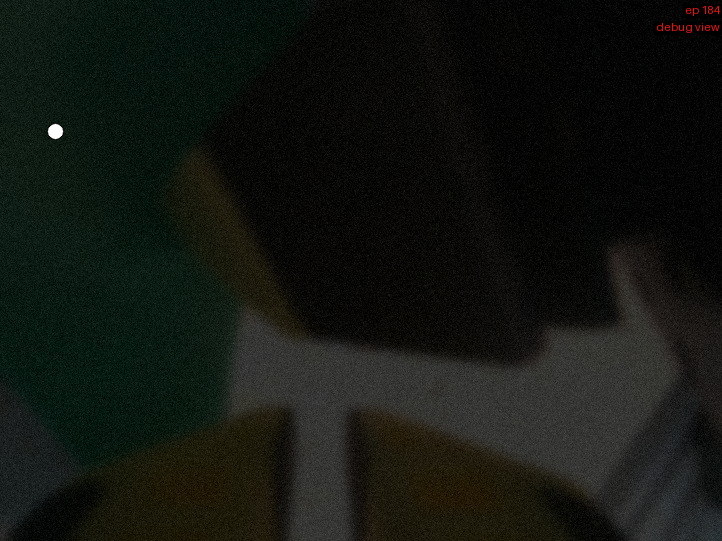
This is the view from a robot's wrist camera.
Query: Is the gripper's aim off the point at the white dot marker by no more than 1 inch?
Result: no
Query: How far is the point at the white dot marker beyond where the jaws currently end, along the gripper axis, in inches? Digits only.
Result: 1.0
